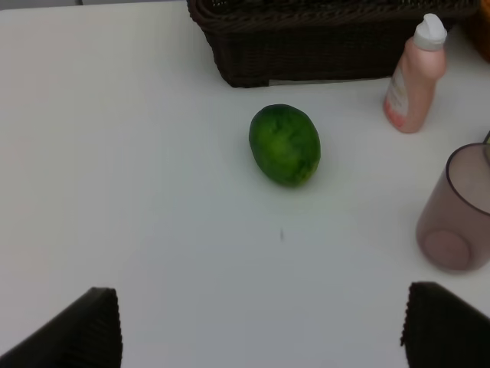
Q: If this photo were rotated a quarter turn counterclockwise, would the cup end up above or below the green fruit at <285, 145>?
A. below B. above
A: B.
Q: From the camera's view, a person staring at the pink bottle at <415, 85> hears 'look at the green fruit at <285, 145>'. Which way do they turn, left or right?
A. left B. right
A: A.
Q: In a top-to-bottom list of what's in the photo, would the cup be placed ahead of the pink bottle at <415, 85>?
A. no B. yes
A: A.
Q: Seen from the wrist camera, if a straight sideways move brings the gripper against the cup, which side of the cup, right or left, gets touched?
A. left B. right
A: A.
